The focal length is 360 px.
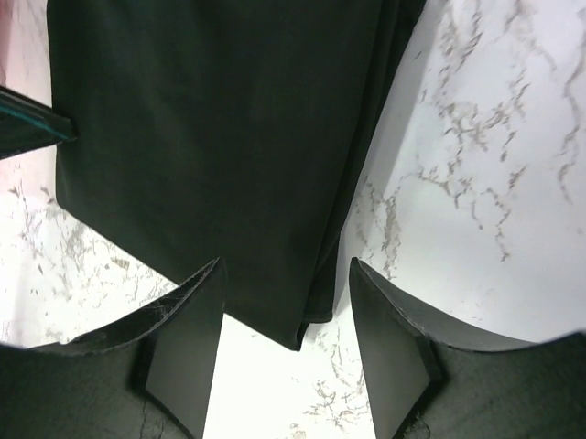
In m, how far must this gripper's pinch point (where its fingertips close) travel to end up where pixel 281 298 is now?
0.06

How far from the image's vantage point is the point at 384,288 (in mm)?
109

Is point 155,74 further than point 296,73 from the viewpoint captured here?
Yes

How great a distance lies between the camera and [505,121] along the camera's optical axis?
14.7cm

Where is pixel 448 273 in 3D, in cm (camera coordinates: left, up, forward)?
(-7.4, -2.5, 16.8)

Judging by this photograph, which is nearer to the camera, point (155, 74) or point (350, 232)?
point (350, 232)

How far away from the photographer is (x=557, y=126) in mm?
139

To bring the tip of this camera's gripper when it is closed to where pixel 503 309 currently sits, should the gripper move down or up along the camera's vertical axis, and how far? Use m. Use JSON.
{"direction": "down", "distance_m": 0.019}

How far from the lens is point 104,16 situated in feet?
0.76

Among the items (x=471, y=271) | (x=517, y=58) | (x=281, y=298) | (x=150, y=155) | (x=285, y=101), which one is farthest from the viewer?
(x=150, y=155)

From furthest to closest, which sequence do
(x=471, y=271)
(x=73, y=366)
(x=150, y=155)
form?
(x=150, y=155)
(x=471, y=271)
(x=73, y=366)

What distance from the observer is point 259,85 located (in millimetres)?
189

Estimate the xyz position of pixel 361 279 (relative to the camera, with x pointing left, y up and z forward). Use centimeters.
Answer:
(-2.5, -2.1, 12.7)

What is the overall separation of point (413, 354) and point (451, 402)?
1.6 cm

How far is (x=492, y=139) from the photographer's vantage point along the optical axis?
5.94 inches

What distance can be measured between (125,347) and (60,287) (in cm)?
36.5

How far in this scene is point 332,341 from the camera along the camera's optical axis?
0.21 meters

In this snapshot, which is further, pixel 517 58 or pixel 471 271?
pixel 471 271

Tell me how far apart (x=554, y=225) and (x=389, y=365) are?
103 millimetres

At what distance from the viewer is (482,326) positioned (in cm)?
16.4

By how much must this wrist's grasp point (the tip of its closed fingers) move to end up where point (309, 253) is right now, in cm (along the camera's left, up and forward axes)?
(-1.1, 0.3, 4.2)

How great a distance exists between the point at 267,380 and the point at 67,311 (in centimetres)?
25.0

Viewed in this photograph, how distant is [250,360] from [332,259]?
0.10m

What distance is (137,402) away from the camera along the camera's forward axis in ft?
0.21

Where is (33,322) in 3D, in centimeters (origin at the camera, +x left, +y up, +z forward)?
(29.9, -11.9, 41.1)

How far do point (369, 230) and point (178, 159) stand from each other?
12.5 cm

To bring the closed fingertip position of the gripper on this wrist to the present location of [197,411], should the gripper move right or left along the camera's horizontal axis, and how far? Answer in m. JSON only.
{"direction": "left", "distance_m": 0.026}
